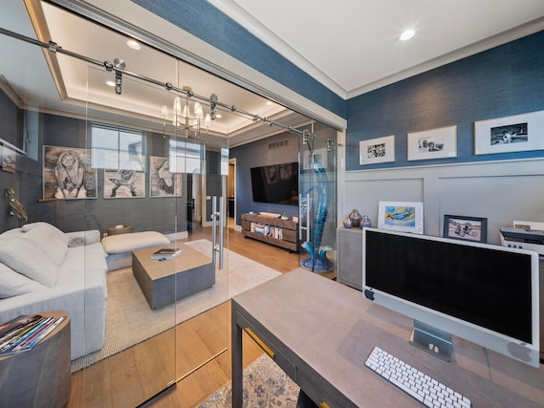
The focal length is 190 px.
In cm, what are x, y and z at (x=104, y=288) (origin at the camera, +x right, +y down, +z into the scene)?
(-142, 71, 159)

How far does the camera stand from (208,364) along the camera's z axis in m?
1.55

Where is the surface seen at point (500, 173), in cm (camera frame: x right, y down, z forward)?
(225, -30, 188)

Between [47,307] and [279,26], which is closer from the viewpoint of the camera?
[47,307]

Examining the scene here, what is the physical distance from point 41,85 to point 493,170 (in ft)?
14.2

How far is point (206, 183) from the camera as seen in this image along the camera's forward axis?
2.36 m

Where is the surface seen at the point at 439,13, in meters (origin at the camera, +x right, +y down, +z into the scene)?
(1.39, -1.59, 1.59)

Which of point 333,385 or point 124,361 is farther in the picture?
point 124,361

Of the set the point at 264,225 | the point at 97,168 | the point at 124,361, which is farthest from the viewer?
the point at 264,225

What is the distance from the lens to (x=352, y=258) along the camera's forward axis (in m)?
2.59

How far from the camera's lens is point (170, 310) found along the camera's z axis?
200 centimetres

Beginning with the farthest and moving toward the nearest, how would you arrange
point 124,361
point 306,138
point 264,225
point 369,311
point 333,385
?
point 264,225 > point 306,138 > point 124,361 > point 369,311 > point 333,385

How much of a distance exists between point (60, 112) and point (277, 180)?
3.63 meters

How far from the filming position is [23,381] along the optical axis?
3.17 ft

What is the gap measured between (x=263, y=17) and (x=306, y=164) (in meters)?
2.13

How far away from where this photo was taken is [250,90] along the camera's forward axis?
68.7 inches

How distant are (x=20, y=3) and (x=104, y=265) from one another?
1.98 metres

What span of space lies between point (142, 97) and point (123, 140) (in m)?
0.50

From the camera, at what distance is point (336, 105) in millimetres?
2770

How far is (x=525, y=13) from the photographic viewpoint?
1.60m

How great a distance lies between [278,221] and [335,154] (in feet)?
6.36

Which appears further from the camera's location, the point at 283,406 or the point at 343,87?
the point at 343,87

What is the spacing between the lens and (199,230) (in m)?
2.49
